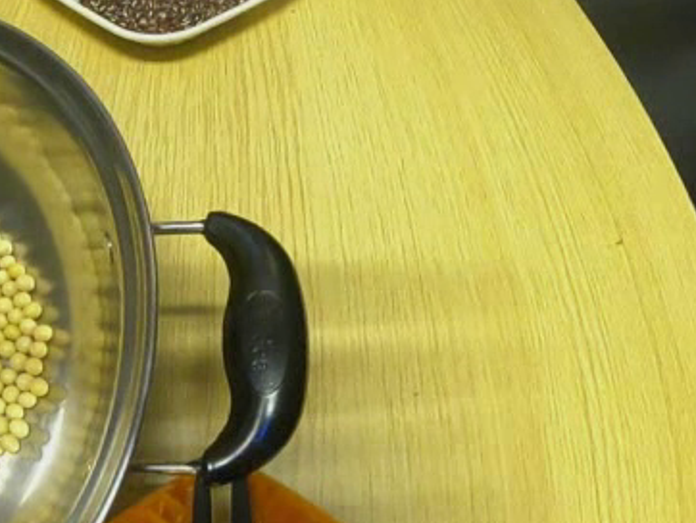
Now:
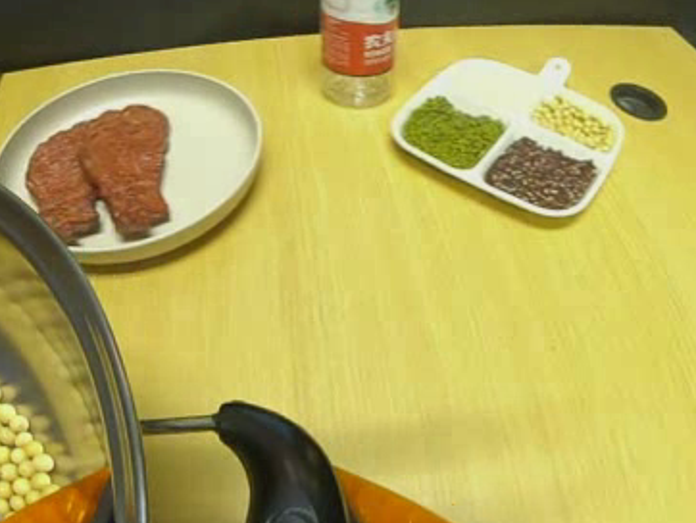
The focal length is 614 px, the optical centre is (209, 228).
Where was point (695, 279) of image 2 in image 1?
[344, 152]
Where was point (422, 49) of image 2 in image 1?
out of view
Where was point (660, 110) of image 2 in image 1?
out of view
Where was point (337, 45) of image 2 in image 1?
out of view
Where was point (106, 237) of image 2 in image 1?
out of view
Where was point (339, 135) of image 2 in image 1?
out of view
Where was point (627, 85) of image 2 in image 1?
out of view
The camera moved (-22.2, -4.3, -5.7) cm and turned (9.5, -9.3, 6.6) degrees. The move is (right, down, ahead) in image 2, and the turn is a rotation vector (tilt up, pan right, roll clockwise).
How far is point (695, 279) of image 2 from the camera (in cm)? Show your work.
Same point in image 1: (344, 152)
Lens distortion: too large to triangulate
Depth by eye ≈ 31.4 cm
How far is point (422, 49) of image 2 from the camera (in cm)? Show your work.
Same point in image 1: out of view, so can't triangulate
Depth by eye ≈ 54.2 cm
